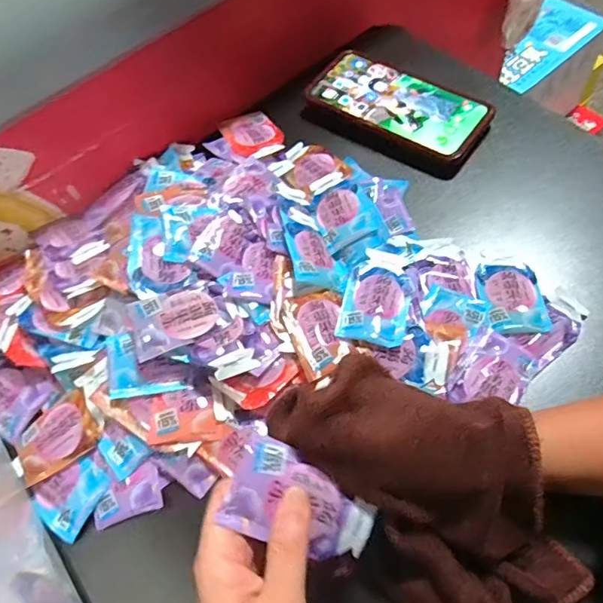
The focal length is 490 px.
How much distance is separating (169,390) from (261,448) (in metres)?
0.12

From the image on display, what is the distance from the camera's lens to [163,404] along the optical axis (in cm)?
34.3

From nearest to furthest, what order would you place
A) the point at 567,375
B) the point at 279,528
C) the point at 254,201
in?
the point at 279,528 < the point at 567,375 < the point at 254,201

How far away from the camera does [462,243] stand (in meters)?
0.40

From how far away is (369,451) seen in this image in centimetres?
24.7

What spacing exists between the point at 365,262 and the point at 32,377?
268mm

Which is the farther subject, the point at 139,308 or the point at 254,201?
the point at 254,201

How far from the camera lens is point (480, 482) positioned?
0.24 meters

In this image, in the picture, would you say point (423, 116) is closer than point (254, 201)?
No

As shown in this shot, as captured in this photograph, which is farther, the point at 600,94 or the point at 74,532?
the point at 600,94

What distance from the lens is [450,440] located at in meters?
0.25

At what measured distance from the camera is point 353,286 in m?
0.37

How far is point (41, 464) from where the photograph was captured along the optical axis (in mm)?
352

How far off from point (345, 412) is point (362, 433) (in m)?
0.01

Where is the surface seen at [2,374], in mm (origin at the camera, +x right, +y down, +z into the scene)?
(-227, 57, 400)

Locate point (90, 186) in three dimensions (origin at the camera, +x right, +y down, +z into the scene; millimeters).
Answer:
(-185, -101, 466)

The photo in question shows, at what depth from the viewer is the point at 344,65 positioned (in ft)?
1.66

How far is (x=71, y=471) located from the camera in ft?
1.14

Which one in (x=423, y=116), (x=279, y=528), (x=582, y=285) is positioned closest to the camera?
(x=279, y=528)

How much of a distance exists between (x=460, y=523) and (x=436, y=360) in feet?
0.38

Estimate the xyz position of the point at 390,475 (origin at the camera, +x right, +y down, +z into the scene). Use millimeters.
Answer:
(46, 90, 248)

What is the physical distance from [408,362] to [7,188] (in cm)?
33.8

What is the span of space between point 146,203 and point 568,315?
335 millimetres
